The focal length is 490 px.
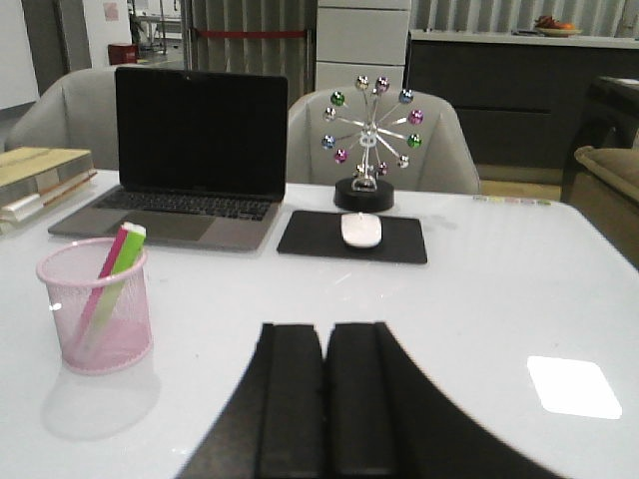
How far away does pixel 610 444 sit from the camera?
395 millimetres

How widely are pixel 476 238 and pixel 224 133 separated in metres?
0.450

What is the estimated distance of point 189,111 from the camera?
2.772 feet

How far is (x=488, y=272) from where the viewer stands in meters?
0.646

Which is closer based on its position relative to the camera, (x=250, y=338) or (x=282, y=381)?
(x=282, y=381)

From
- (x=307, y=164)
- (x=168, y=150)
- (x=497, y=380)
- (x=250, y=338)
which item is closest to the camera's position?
(x=497, y=380)

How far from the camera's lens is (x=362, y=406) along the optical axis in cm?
8.9

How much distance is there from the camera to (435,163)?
3.340ft

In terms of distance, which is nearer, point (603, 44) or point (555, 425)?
point (555, 425)

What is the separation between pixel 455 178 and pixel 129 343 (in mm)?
719

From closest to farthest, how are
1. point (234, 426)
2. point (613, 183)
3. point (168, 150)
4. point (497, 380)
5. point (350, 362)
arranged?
1. point (234, 426)
2. point (350, 362)
3. point (497, 380)
4. point (168, 150)
5. point (613, 183)

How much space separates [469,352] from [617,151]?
133.2cm

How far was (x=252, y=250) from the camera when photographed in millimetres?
681

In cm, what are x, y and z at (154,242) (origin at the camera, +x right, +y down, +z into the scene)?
(-22.7, 2.1, 69.0)

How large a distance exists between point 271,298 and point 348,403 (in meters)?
0.489

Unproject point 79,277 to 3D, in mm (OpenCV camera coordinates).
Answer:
(-229, 48, 479)

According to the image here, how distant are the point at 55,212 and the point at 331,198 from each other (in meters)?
0.455

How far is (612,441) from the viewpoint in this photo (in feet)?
1.302

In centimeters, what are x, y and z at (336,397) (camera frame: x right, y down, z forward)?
(0.4, 3.1, 9.1)

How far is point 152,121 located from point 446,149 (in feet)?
1.868

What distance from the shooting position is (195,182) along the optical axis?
34.37 inches

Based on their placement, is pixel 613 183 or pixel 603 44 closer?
pixel 613 183

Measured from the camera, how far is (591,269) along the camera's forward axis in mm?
664
